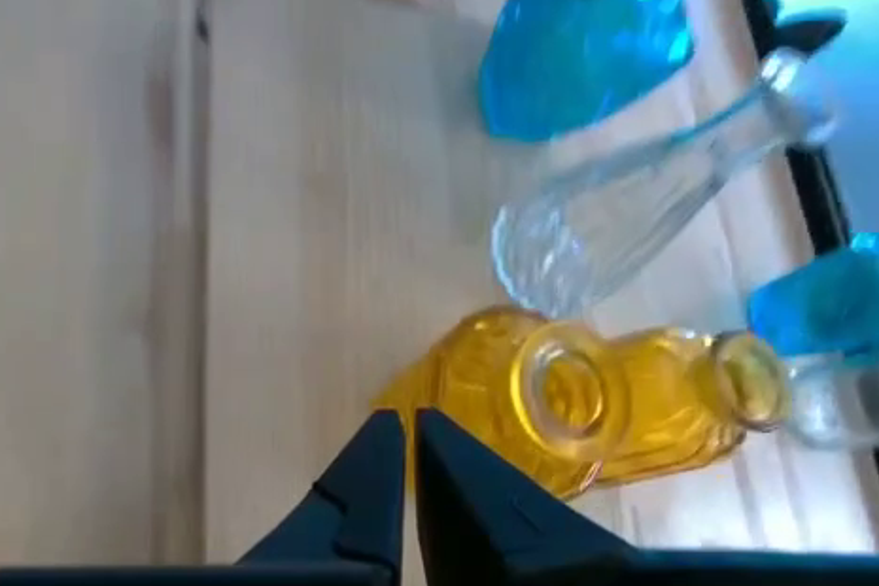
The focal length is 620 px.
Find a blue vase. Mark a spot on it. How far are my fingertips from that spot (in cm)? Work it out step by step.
Where the fingertips would meet: at (409, 436), depth: about 10.9 cm
Blue vase: at (588, 46), depth: about 27.7 cm
Forward = object depth - fingertip depth = 27.7 - 10.9 = 16.8 cm
Right of the fingertips: about 9.8 cm
Down from the fingertips: about -14.8 cm
Straight-line distance = sqrt(forward^2 + right^2 + down^2) = sqrt(16.8^2 + 9.8^2 + (-14.8)^2) = 24.4 cm
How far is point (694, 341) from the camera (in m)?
0.22
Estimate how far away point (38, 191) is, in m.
0.30
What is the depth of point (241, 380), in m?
0.26
